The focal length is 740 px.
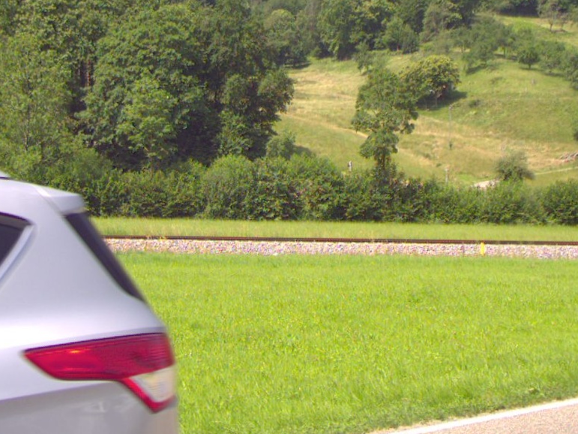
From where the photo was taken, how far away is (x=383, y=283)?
20.2 metres

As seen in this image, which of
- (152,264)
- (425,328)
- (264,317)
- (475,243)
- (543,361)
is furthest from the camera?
(475,243)

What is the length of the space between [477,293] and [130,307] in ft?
57.7

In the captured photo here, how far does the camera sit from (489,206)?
242 ft

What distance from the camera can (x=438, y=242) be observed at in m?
37.8

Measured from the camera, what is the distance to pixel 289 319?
7.15 feet

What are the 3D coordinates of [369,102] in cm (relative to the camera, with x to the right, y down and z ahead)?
(741, -1045, 7220)

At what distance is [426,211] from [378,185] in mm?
5152

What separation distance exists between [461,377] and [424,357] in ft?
5.76

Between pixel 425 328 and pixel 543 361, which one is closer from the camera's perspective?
pixel 543 361

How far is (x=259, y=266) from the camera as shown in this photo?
7.48 feet

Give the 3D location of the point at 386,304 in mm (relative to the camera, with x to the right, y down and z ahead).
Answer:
(2045, 1822, 16580)

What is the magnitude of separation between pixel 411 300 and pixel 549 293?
13.6 ft

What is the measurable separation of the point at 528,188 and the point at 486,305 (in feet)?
196

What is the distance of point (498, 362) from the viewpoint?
9.69 metres

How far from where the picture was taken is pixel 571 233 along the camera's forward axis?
49.1 m

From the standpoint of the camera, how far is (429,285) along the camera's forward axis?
19.6m

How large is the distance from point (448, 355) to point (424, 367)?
1.25 meters

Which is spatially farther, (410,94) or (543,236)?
(410,94)

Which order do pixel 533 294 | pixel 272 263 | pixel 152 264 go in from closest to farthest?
pixel 152 264
pixel 272 263
pixel 533 294

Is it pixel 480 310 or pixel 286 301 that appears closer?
pixel 286 301

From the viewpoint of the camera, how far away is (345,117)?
7345 centimetres

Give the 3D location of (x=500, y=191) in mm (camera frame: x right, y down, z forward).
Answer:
(19810, -2416, 74722)
